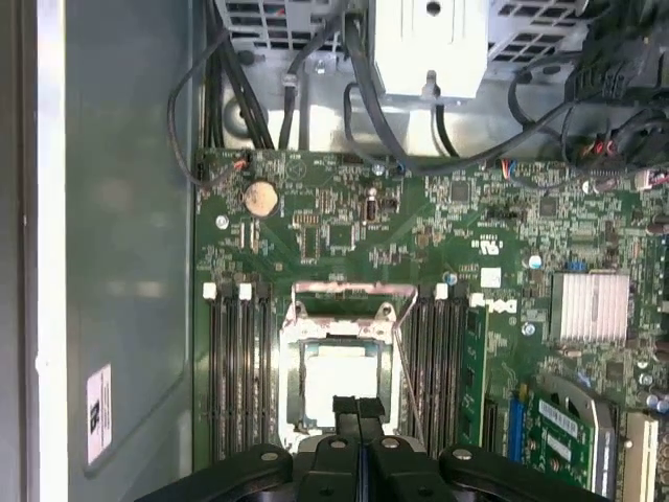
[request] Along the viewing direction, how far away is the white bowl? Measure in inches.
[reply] I can't answer that: there isn't a white bowl in the photo.
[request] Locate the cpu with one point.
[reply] (x=340, y=382)
